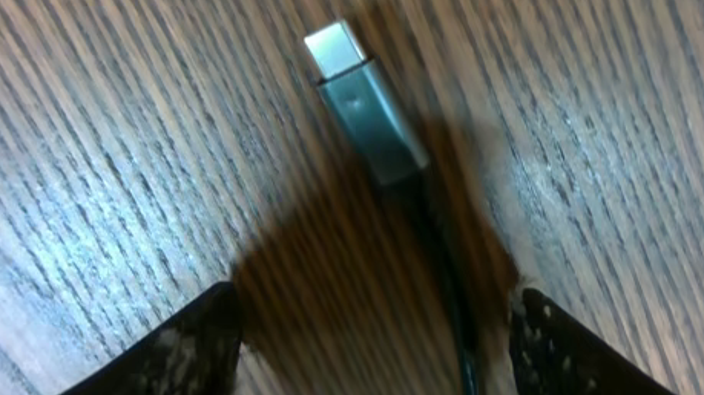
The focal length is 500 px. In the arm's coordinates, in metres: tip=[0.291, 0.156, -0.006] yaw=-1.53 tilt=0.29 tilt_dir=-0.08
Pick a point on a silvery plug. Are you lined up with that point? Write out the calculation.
Silvery plug: at (367, 107)
Going straight down, the gripper lands at: (376, 302)
Error right in the image ~ -0.001 m
Error up in the image ~ 0.039 m
Image right, in the arm's axes = (cos(yaw), sin(yaw)) = (cos(-1.53), sin(-1.53)) = (0.041, -0.999)
Image up, in the arm's axes = (-sin(yaw), cos(yaw)) = (0.999, 0.041)
Move = error right * image right + error up * image up = -0.001 * (0.041, -0.999) + 0.039 * (0.999, 0.041) = (0.039, 0.003) m
Goal = tip + move = (0.291, 0.156) + (0.039, 0.003) = (0.330, 0.159) m
Distance to move = sqrt(0.039**2 + 0.003**2) = 0.039 m
Lined up (within 0.02 m)? 0.039 >= 0.02, so no
